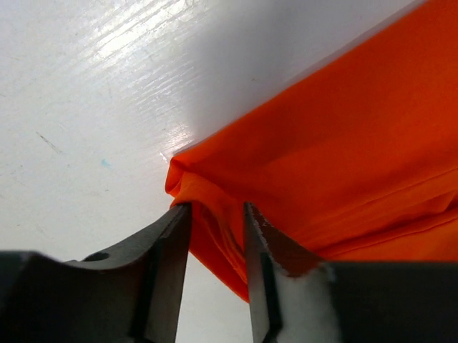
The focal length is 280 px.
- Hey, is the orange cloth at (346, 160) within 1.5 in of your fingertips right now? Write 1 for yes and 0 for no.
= 0
